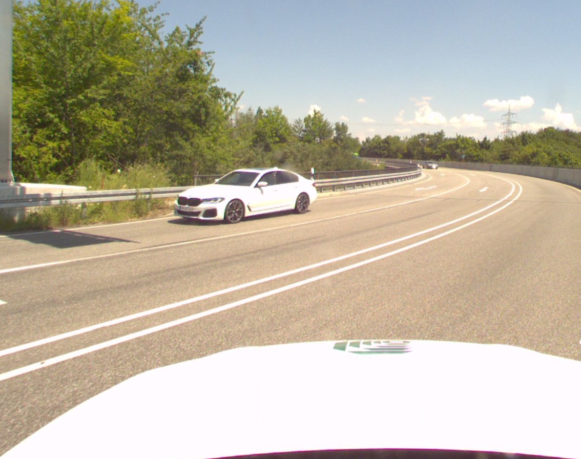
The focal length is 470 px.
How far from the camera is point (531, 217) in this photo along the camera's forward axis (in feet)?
45.2

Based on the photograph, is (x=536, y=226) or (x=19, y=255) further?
(x=536, y=226)

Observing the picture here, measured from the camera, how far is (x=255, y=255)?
343 inches

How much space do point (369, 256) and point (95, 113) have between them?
1532 cm

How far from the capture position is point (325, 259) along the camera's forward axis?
8.09 metres

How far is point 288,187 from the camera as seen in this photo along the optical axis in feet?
49.3

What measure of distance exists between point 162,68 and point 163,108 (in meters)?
1.79

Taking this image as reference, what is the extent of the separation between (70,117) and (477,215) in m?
15.7

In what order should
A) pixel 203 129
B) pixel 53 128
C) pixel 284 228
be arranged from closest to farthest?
1. pixel 284 228
2. pixel 53 128
3. pixel 203 129

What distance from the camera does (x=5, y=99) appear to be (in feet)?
45.8

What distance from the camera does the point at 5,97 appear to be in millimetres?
13970

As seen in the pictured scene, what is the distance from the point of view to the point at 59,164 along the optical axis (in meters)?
20.2

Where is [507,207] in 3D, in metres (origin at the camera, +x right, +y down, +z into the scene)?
(8.24, -0.74, 16.90)

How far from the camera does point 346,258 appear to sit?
8.04 metres

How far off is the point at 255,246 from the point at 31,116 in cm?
1423

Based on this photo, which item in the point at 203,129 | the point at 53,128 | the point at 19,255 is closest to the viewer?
the point at 19,255

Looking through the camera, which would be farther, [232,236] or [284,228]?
[284,228]

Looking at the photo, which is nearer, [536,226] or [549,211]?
[536,226]

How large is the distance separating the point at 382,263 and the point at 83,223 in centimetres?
941

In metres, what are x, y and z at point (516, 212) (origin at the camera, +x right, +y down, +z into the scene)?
(7.74, -0.51, 15.22)

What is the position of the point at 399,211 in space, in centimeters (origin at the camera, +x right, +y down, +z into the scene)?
(385, -58, 1604)

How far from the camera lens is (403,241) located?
966 centimetres

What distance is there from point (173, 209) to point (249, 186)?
122 inches
